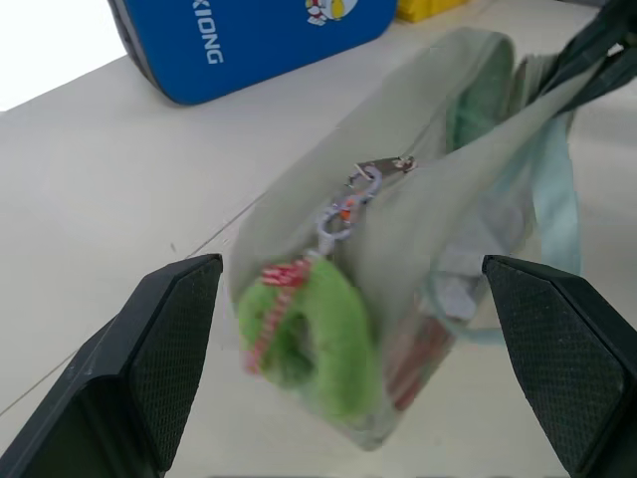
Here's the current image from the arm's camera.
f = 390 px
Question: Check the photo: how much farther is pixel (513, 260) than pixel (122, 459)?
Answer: 0.035 meters

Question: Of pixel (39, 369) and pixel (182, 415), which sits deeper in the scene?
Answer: pixel (39, 369)

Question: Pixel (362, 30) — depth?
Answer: 0.541 meters

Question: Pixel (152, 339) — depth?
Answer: 0.064 meters

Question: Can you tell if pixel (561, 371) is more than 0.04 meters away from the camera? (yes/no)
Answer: yes

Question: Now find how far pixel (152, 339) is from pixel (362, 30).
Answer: 0.575 meters

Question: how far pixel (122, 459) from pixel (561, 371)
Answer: 0.077 meters

